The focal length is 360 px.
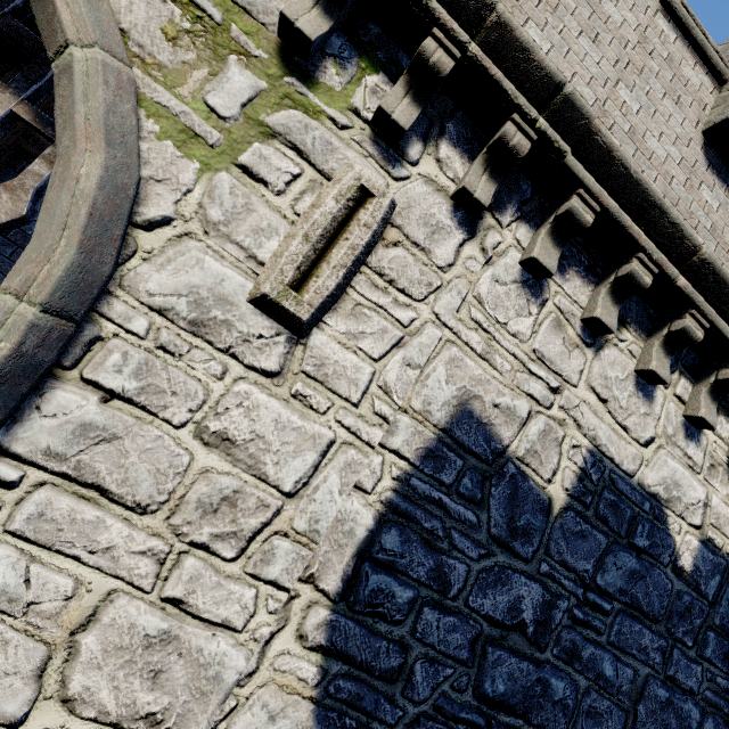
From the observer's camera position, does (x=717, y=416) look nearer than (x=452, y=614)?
No

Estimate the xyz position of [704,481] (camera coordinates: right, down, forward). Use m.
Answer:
(4.32, 1.48, 4.63)

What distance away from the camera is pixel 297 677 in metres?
2.87

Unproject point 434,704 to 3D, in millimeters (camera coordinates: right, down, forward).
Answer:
(622, 3021, 3238)

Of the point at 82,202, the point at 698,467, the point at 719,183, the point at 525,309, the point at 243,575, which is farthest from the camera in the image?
the point at 698,467

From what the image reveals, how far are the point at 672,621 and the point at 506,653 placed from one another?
94.8 inches

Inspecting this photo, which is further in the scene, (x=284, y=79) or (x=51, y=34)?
(x=284, y=79)

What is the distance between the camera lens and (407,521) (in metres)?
3.25

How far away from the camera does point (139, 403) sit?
2.58 metres

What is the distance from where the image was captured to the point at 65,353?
2453 millimetres

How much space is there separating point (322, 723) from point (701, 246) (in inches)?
231

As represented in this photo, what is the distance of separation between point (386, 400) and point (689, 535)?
439 cm

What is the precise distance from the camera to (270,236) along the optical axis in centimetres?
295

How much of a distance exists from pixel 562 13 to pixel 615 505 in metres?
5.07

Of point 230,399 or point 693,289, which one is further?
point 693,289

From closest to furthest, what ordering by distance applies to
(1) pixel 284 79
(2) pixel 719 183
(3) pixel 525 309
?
(1) pixel 284 79 → (3) pixel 525 309 → (2) pixel 719 183

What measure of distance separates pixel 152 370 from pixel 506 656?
13.5 feet

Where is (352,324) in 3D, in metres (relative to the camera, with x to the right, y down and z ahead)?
(-0.10, -0.35, 3.14)

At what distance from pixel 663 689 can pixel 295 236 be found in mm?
6339

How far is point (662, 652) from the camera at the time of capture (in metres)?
4.21

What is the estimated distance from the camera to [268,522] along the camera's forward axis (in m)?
2.82

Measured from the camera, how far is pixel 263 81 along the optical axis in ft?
9.85

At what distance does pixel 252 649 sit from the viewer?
2736 millimetres
